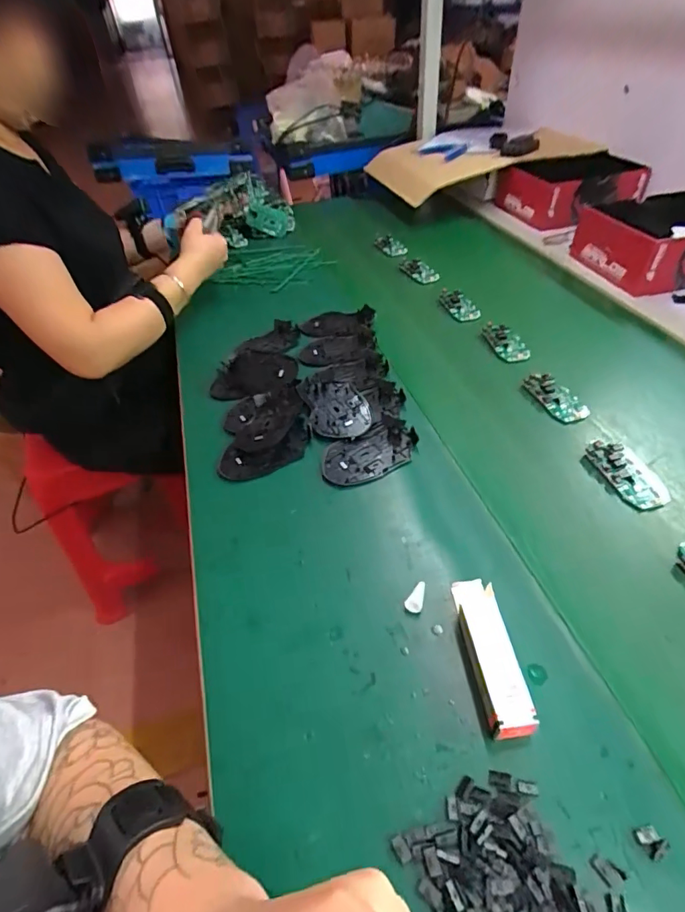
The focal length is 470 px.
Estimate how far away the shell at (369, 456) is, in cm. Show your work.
Edge pixels: (322, 477), (415, 431)
Physical size ≈ 12.0 cm
Apparent size = √((415 - 322)² + (477 - 431)²) = 104 px
Depth = focal length × physical size / apparent size = 470 × 12.0 / 104 = 54.2 cm
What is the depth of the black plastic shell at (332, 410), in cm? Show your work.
Edge pixels: (309, 414), (372, 414)
Physical size ≈ 8.1 cm
Apparent size = 372 - 309 = 63 px
Depth = focal length × physical size / apparent size = 470 × 8.1 / 63 = 60.4 cm
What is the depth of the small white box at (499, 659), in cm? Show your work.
Edge pixels: (471, 580), (517, 739)
Physical size ≈ 12.8 cm
Apparent size = √((517 - 471)² + (739 - 580)²) = 166 px
Depth = focal length × physical size / apparent size = 470 × 12.8 / 166 = 36.2 cm
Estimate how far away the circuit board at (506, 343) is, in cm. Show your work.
Edge pixels: (488, 323), (520, 362)
Physical size ≈ 7.6 cm
Apparent size = √((520 - 488)² + (362 - 323)²) = 50 px
Depth = focal length × physical size / apparent size = 470 × 7.6 / 50 = 71.4 cm
